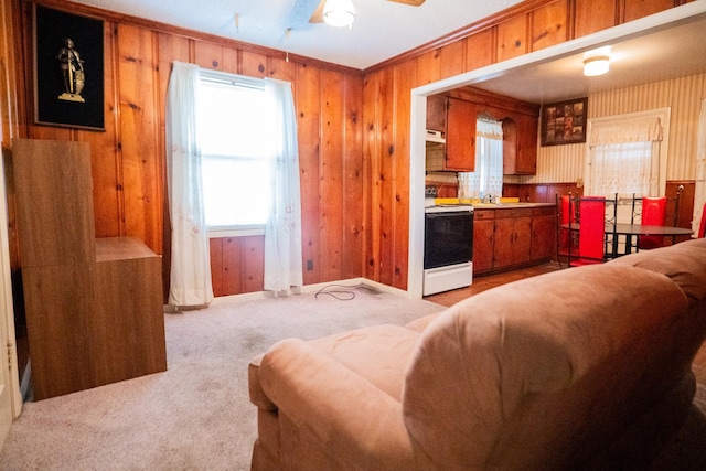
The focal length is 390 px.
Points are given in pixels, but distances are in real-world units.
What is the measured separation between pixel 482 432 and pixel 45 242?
7.08 ft

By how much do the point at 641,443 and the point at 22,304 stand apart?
310 cm

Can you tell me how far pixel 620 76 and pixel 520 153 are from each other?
1545 mm

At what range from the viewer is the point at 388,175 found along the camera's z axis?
4.12m

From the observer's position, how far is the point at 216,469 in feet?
4.78

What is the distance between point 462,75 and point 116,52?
2.79m

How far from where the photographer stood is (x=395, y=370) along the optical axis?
1.20 metres

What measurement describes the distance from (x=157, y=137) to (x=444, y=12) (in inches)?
98.8

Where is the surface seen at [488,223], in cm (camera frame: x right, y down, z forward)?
(170, -15, 487)

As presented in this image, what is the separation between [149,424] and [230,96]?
9.34ft

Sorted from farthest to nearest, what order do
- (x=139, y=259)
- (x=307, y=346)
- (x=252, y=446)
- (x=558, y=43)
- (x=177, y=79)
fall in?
(x=177, y=79) → (x=558, y=43) → (x=139, y=259) → (x=252, y=446) → (x=307, y=346)

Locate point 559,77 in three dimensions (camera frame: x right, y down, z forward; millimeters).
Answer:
(2448, -1867, 4590)

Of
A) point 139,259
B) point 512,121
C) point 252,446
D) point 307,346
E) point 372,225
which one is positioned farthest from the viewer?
point 512,121

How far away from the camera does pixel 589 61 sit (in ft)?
12.8

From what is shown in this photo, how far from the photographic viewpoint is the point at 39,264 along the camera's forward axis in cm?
189

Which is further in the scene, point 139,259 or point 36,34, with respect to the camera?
point 36,34

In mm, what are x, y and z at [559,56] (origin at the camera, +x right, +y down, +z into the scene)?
(1410, -1218, 2643)

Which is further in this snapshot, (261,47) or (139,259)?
(261,47)

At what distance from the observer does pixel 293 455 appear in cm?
108

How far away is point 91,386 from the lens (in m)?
2.04

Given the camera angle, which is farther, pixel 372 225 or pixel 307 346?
pixel 372 225

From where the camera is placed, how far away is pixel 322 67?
4047mm

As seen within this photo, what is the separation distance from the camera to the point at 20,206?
183 centimetres
